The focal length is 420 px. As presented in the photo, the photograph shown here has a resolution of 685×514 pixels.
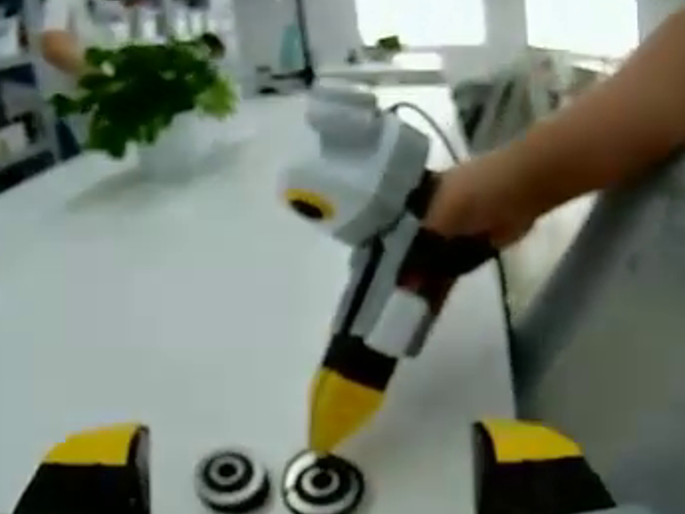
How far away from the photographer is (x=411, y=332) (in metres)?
0.20

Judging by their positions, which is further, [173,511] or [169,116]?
[169,116]

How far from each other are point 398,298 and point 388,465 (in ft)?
0.38

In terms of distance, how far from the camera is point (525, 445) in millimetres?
91

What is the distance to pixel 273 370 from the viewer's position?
1.046ft

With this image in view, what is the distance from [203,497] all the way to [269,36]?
5.23m

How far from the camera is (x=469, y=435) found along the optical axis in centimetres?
25.2

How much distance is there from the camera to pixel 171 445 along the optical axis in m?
0.25

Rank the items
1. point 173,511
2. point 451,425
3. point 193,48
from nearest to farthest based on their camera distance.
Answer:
point 173,511 < point 451,425 < point 193,48

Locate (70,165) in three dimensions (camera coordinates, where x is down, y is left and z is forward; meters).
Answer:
(-0.266, 0.805, 1.049)

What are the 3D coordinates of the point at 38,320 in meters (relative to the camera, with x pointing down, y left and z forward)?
(0.076, 0.331, 0.374)

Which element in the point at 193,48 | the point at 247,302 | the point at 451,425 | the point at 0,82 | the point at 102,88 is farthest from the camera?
the point at 0,82

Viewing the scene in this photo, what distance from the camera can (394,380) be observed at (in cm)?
30.3

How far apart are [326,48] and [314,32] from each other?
0.841ft

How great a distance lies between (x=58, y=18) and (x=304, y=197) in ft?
4.62

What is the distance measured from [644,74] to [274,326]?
347mm

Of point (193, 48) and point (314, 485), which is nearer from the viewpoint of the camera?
point (314, 485)

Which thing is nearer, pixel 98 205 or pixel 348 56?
pixel 98 205

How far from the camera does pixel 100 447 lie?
8.4 centimetres

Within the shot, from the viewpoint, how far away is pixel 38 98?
2.24 m

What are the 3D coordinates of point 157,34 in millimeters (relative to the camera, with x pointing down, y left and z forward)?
(-1897, 1547, 2996)

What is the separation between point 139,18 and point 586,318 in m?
3.70

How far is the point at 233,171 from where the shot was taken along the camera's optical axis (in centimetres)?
80.4
